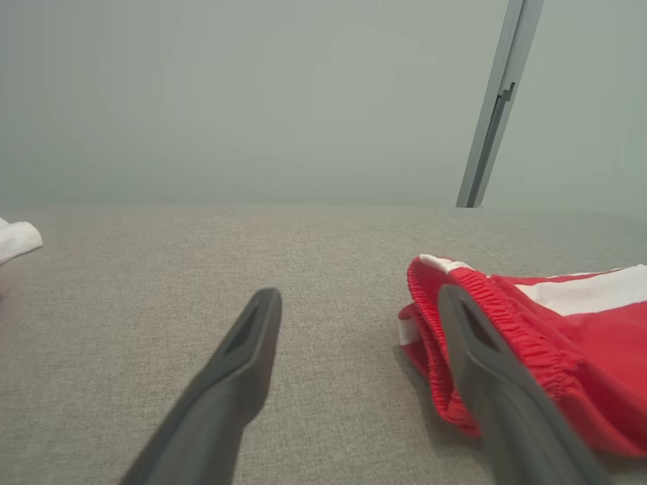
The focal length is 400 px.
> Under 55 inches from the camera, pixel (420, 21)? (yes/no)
Yes
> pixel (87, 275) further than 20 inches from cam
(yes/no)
No
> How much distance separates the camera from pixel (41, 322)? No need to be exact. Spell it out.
Ten inches
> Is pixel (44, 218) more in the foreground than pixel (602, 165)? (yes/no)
Yes
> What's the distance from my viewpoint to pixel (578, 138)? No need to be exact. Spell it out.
Thirty-three inches
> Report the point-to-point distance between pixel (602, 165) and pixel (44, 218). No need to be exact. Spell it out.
Forty-one inches
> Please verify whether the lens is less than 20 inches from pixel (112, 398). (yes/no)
Yes
